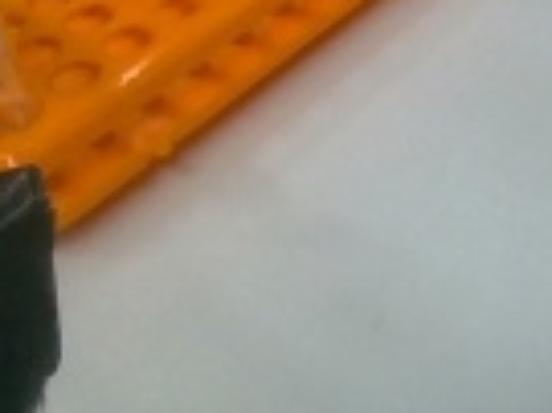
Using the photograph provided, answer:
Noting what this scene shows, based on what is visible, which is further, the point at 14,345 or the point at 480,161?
the point at 480,161

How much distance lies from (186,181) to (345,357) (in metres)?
0.095

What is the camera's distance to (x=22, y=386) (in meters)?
0.083

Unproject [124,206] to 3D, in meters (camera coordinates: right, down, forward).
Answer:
(-0.051, -0.001, 0.319)

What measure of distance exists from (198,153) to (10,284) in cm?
25.2

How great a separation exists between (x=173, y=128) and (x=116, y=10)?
0.047m

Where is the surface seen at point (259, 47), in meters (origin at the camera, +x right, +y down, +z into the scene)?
(-0.005, -0.060, 0.334)

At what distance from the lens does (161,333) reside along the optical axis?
28.1cm

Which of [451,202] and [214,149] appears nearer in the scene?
[451,202]

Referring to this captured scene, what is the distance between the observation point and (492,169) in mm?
299

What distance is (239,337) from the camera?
0.274 meters

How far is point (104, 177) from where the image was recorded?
301mm

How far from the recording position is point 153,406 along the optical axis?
0.265m

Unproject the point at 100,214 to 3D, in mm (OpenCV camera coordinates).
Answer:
(-60, 2, 320)

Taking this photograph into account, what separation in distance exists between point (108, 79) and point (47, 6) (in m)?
0.063

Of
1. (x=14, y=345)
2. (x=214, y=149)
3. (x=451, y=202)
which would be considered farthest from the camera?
(x=214, y=149)

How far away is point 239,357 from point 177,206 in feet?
0.221

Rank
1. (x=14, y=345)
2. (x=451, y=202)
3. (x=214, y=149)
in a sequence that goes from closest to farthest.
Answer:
(x=14, y=345)
(x=451, y=202)
(x=214, y=149)

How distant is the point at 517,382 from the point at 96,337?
12.8cm

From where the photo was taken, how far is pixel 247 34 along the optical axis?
33.7 centimetres

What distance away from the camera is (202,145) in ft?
1.094

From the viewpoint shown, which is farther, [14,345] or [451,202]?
[451,202]

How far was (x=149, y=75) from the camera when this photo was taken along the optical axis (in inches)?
11.62
